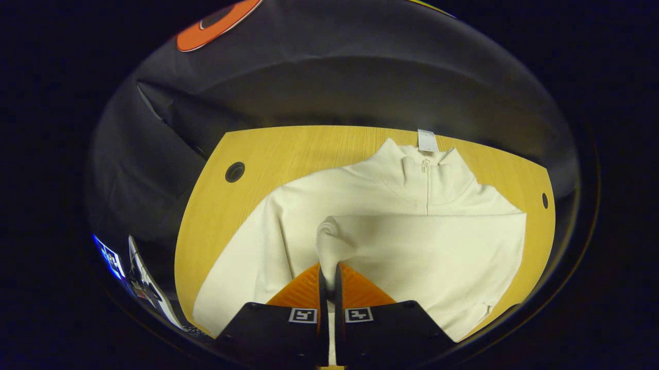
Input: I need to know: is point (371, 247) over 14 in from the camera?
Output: no
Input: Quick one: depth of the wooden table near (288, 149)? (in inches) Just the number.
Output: 12.5
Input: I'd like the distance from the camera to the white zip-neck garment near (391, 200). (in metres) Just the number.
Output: 0.230
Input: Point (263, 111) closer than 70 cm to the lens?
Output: yes
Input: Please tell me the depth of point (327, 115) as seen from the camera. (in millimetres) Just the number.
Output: 313
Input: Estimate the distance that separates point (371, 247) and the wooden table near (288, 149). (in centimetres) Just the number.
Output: 25.5
